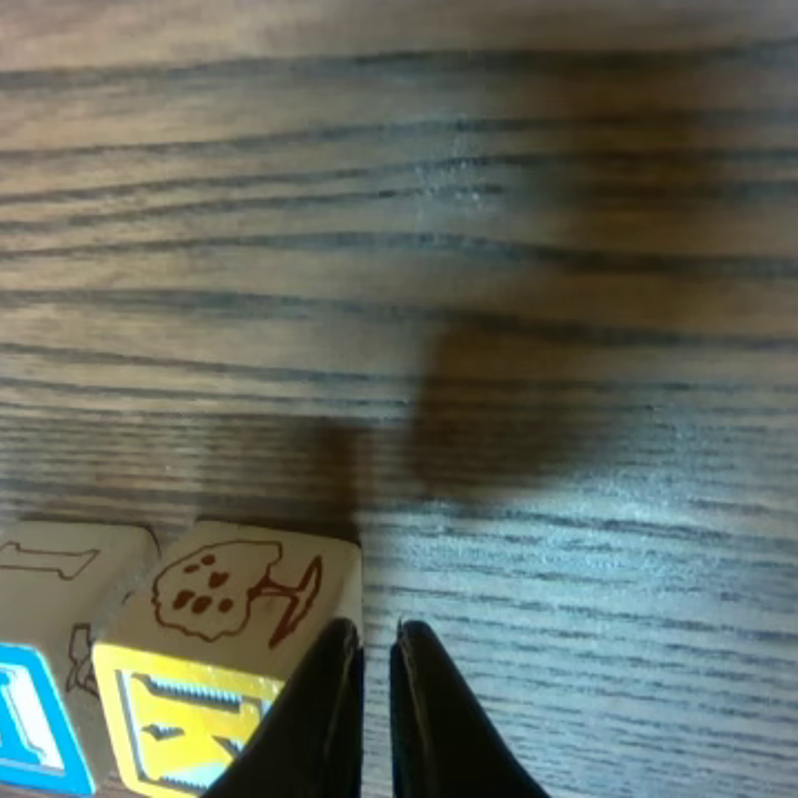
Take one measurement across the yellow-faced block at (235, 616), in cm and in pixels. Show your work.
Physical size ≈ 4.1 cm
Edge pixels: (113, 751), (309, 537)
Size in pixels = √((309 − 113)² + (751 − 537)²) = 290 px
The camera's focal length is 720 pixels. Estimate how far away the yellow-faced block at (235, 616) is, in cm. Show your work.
Distance from the camera = focal length × physical size / size in pixels = 720 × 4.1 / 290 = 10.2 cm
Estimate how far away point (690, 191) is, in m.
0.083
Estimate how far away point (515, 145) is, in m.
0.085
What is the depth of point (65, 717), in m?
0.103
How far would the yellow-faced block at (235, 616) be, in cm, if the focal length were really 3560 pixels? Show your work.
Distance from the camera = focal length × physical size / size in pixels = 3560 × 4.1 / 290 = 50.3 cm
